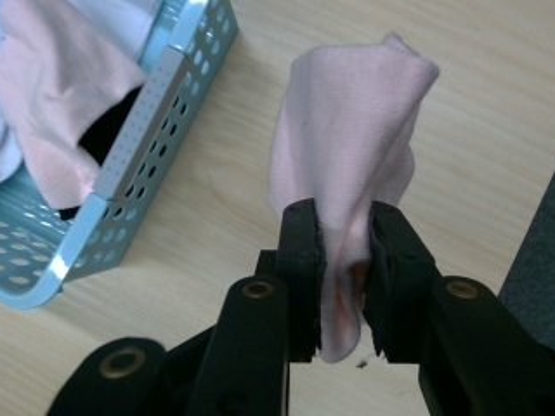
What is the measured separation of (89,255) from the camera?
221 mm

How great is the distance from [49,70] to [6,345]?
0.193m

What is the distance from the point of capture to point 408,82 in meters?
0.084

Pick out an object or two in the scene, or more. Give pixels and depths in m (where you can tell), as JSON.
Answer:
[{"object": "pale pink sock", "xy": [347, 130]}, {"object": "light blue basket", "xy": [129, 144], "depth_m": 0.185}]

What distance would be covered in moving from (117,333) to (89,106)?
15.2 cm

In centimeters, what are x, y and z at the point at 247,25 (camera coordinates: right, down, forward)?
(-2.1, -12.9, 26.8)

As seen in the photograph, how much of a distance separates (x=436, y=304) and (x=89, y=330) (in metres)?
0.266

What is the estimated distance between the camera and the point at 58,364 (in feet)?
0.892

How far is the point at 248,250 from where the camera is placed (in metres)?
0.260

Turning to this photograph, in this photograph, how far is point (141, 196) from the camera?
249mm

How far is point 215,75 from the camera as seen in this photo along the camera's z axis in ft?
0.880

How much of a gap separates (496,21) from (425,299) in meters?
0.260

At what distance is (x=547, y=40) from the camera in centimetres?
24.5

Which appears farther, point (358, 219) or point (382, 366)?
point (382, 366)

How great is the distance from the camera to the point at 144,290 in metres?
0.267

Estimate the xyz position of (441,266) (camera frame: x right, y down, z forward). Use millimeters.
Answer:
(110, 39, 245)

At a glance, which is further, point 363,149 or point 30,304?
point 30,304

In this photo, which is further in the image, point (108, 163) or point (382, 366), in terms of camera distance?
point (382, 366)
